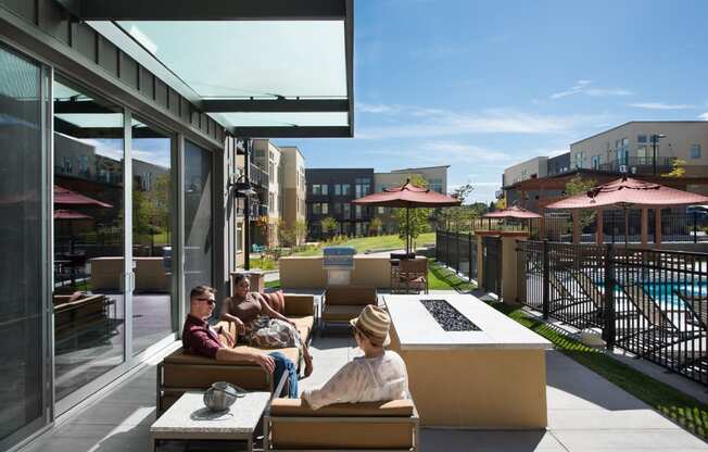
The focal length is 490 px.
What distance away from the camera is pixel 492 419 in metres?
4.35

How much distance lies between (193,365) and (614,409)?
3971 millimetres

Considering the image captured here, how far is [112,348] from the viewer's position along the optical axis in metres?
5.77

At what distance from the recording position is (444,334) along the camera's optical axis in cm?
467

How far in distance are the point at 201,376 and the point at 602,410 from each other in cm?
377

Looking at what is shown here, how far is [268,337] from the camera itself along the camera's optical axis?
5629 millimetres

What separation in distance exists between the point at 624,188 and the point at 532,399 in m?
6.05

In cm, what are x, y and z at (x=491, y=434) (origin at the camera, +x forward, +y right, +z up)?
(422, 119, -181)

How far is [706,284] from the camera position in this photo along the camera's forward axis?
525 cm

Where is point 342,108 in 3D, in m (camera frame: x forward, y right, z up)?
(8.07, -0.19, 1.95)

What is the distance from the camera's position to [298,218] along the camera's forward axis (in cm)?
5353

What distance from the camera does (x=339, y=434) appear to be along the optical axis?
2924mm

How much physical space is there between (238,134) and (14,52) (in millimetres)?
6656

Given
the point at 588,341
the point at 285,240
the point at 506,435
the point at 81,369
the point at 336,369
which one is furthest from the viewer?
the point at 285,240

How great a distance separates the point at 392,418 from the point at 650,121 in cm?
5380

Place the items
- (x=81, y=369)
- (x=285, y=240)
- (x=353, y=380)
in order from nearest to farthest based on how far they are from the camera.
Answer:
(x=353, y=380) < (x=81, y=369) < (x=285, y=240)

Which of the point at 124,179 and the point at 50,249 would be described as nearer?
the point at 50,249

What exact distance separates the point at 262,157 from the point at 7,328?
3967 centimetres

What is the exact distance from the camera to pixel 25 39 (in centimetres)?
401

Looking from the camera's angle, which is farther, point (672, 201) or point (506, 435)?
point (672, 201)

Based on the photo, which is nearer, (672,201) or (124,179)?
(124,179)

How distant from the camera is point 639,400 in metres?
4.96

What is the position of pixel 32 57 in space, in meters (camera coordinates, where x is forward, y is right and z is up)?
(4.22, -2.79, 1.47)
